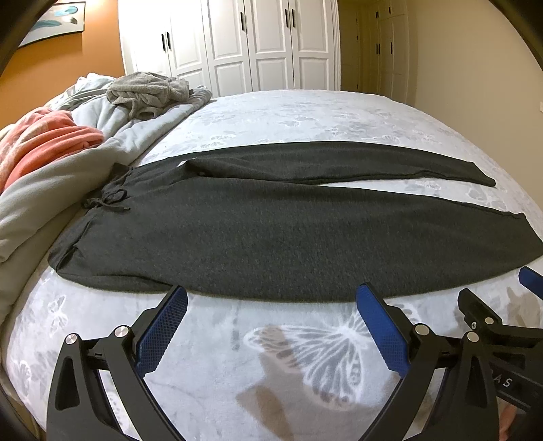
Depth to the spot at pixel (216, 264), please.
Answer: 20.6 cm
i need the depth for the spot at pixel (169, 150)
Answer: 50.7 cm
The spot at pixel (137, 220) is how far from the spot at pixel (216, 264)?
Answer: 16.6 cm
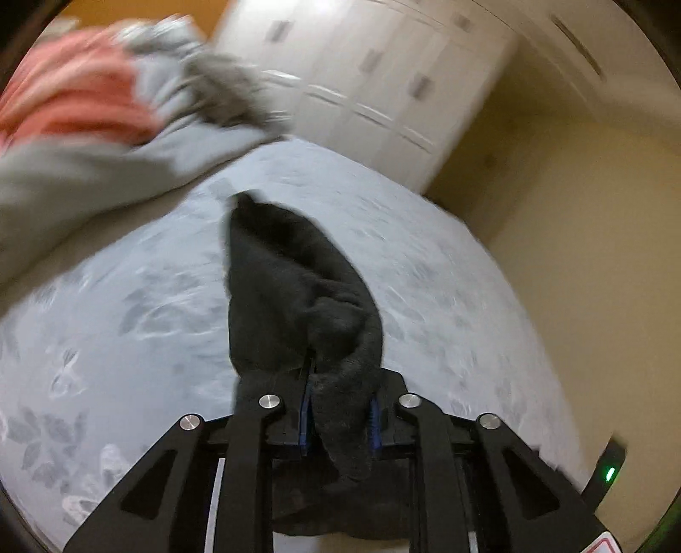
Depth to the spot at pixel (170, 289), please.
Answer: 31.6 cm
i need the depth for the spot at pixel (323, 181)
Answer: 91.3 cm
The spot at pixel (362, 503) is how far from the spot at pixel (525, 145)?
Answer: 392.7 cm
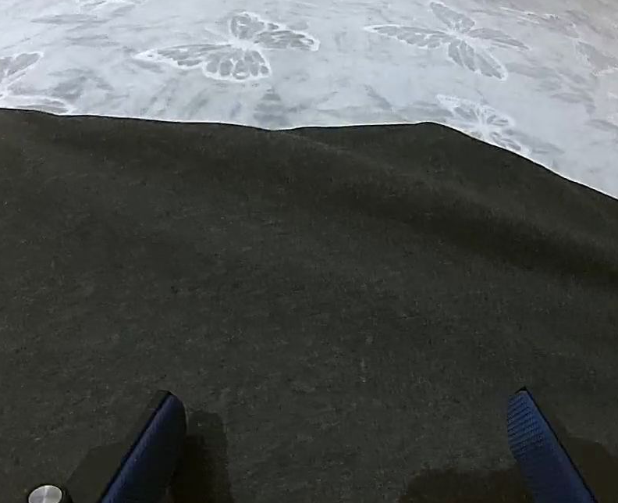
Depth to the spot at pixel (224, 5), please.
Answer: 35.5 cm
i need the depth for the spot at pixel (617, 112)
Answer: 36.9 cm
The spot at pixel (341, 408) is how far from the spot at pixel (255, 322)?
Answer: 4.1 cm
